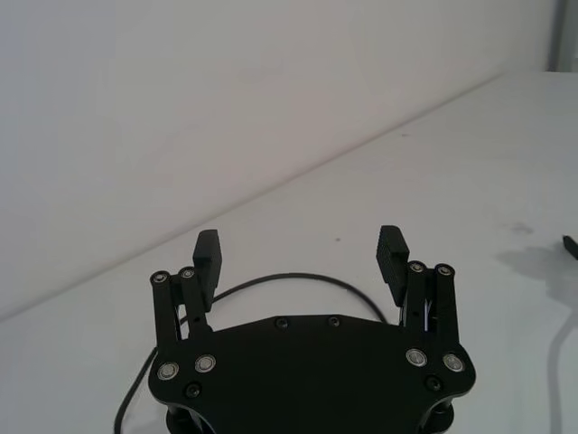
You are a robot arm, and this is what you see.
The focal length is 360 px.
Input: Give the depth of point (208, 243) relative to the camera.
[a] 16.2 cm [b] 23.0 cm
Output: [a] 16.2 cm
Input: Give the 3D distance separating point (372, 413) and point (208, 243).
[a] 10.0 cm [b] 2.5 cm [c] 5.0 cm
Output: [a] 10.0 cm
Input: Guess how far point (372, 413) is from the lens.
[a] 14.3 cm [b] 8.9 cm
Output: [b] 8.9 cm
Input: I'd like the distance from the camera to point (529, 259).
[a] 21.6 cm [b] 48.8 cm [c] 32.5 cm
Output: [c] 32.5 cm
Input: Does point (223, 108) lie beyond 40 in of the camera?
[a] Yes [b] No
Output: [b] No
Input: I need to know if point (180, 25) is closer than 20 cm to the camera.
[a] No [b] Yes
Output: [a] No
